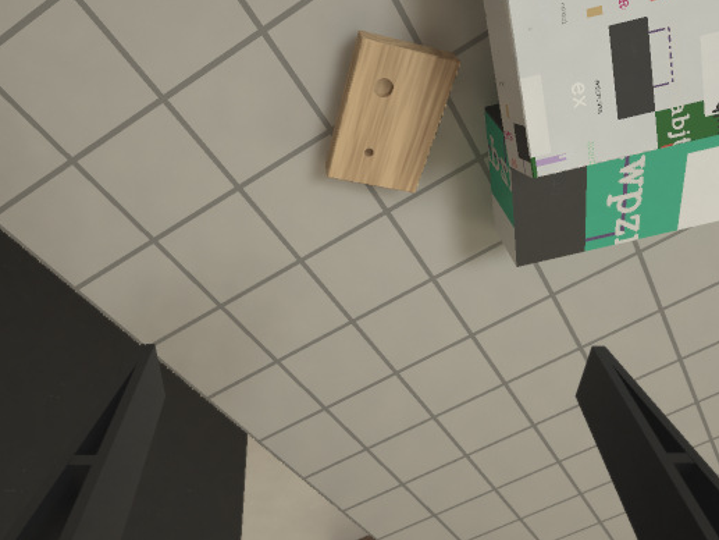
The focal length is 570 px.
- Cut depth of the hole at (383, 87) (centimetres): 0.4
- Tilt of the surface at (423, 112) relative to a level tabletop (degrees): 0
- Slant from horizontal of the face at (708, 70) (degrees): 18
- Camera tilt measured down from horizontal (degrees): 53
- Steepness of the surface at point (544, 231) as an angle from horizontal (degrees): 0
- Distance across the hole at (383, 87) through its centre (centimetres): 0.8
